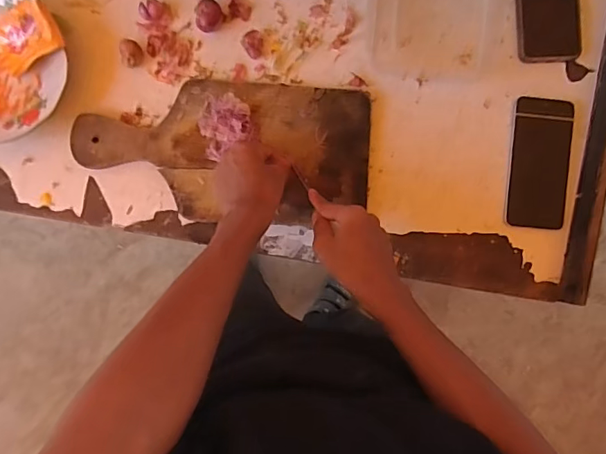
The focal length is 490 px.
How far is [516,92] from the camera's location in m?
0.61

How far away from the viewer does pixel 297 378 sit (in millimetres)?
376

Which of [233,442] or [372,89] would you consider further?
[372,89]

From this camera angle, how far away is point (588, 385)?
1.35 metres

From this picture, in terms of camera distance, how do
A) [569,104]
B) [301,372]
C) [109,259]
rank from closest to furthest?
[301,372] < [569,104] < [109,259]

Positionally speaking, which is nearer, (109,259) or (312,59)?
(312,59)

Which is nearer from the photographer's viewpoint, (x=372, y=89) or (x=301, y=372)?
(x=301, y=372)

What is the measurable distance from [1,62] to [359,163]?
1.420ft

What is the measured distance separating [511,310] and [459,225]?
2.870 ft

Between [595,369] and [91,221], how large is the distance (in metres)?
1.41

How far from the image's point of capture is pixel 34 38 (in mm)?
613

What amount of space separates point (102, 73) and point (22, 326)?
1011 millimetres

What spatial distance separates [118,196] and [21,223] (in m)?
0.90

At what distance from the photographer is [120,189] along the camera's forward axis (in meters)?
0.63

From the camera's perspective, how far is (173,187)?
613mm

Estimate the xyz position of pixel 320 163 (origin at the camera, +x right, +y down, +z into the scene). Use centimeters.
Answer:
(2.4, -7.5, 60.6)

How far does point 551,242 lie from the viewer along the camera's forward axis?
0.60m

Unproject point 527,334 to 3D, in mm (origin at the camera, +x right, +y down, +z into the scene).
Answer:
(658, 315, 1342)

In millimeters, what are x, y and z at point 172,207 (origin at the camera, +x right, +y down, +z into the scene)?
(-155, -20, 621)

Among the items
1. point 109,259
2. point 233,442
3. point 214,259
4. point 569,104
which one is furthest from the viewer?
point 109,259

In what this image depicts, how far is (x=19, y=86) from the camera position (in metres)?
0.63

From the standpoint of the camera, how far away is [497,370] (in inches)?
53.10

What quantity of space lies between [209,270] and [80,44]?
1.289ft
